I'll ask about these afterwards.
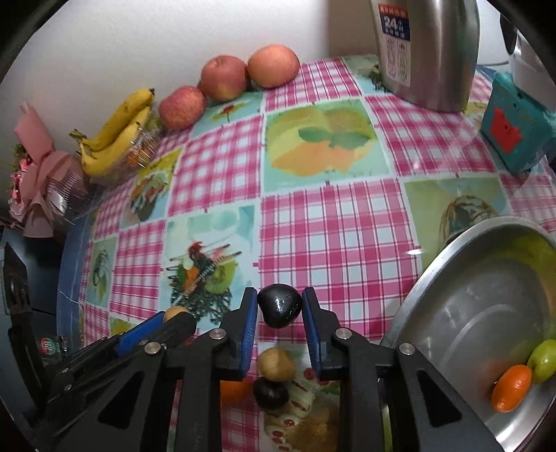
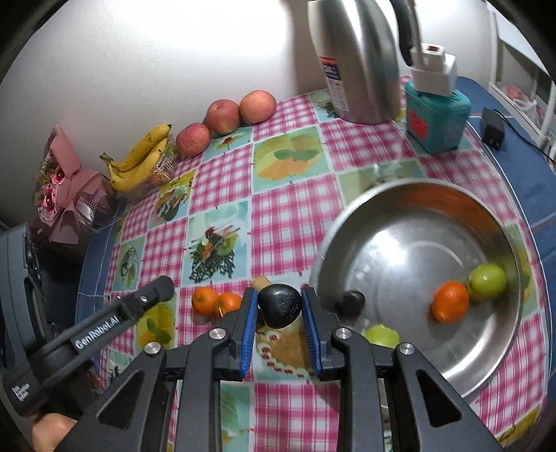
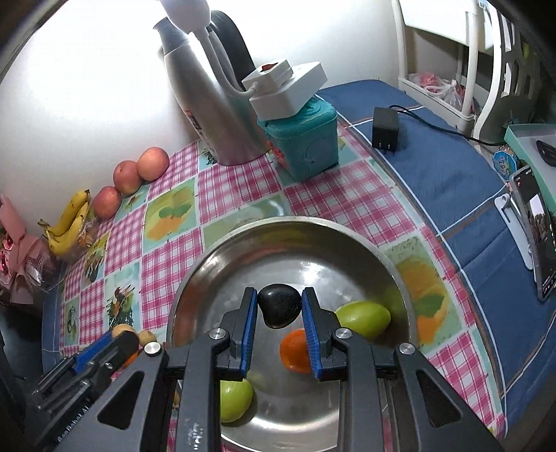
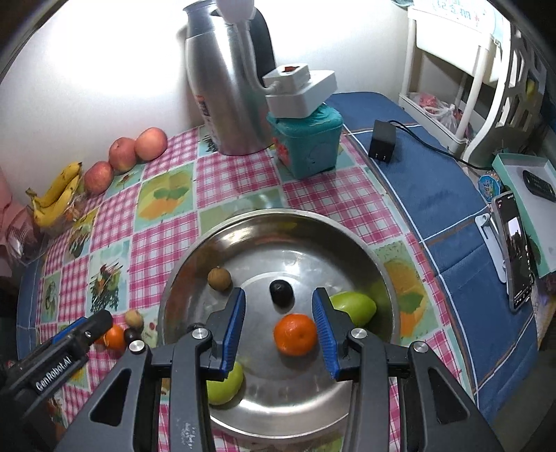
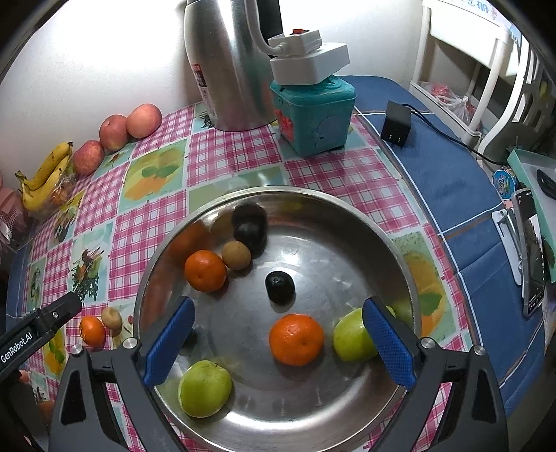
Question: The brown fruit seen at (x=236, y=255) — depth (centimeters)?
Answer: 17.7

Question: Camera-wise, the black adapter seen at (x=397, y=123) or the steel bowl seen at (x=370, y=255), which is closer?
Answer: steel bowl

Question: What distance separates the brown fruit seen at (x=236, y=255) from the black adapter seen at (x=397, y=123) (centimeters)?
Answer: 25.6

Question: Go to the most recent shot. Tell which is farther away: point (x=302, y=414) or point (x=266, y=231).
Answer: point (x=266, y=231)

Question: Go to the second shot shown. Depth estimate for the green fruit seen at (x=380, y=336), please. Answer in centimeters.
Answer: 14.9

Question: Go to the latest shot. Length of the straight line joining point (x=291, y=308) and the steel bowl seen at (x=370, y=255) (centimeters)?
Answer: 8.1

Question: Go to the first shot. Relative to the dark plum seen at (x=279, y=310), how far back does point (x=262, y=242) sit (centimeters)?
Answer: 6.3

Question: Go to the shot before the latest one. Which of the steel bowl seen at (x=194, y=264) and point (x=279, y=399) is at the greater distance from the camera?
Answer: steel bowl seen at (x=194, y=264)

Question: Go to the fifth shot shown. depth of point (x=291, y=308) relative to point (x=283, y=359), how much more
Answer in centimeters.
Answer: 4.1

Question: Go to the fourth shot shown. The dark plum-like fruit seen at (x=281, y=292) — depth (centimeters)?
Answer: 19.7

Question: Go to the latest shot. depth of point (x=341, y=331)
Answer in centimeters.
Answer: 13.5

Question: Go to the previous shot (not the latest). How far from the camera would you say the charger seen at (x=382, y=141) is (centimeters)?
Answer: 25.9

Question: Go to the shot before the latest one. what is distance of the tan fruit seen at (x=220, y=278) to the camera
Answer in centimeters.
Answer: 21.2

